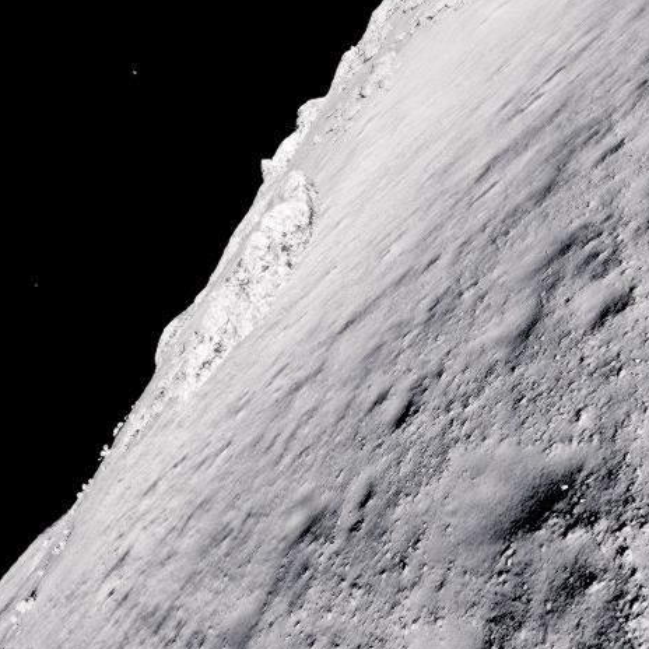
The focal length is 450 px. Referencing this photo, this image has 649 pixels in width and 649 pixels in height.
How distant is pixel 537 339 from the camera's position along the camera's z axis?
566 cm

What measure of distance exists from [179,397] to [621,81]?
813 inches

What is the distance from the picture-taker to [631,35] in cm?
1073

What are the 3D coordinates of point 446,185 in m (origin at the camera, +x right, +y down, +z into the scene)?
(3.86, -4.43, 13.83)

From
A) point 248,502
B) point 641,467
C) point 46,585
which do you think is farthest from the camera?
point 46,585

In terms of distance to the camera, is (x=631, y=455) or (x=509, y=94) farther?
(x=509, y=94)

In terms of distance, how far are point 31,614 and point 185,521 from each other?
15.2 m

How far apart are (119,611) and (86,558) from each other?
334 inches

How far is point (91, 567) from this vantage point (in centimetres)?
1798

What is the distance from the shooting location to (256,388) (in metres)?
15.6

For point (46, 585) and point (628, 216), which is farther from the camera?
point (46, 585)

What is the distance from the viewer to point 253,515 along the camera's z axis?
30.6 feet

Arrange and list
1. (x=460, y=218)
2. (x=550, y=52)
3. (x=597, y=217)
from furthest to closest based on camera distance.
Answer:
1. (x=550, y=52)
2. (x=460, y=218)
3. (x=597, y=217)

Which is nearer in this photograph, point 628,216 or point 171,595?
point 628,216

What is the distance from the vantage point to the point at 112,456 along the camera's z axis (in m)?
28.2

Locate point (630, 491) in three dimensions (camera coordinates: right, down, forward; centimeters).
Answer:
(233, 126, 346)

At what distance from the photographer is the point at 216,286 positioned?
3233 cm

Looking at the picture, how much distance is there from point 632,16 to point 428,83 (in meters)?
13.2

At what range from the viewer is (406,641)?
426cm

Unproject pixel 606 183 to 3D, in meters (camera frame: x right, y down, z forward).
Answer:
(4.44, -2.23, 6.86)

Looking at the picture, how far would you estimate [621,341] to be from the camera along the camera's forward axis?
4.51 meters

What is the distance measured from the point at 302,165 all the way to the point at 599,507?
1282 inches

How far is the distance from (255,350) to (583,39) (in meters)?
15.7
